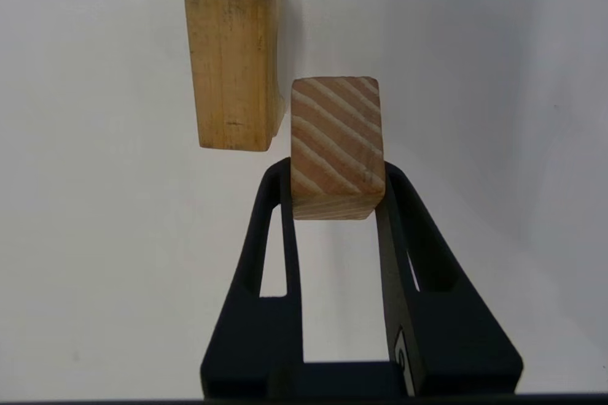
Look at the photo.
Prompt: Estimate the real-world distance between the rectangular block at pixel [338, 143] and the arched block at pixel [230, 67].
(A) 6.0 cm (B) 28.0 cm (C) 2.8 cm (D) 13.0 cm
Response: A

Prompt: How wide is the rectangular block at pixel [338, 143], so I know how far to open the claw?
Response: 2.5 cm.

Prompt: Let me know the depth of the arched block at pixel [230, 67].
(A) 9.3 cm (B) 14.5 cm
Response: B

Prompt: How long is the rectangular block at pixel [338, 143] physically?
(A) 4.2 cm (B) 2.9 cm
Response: A

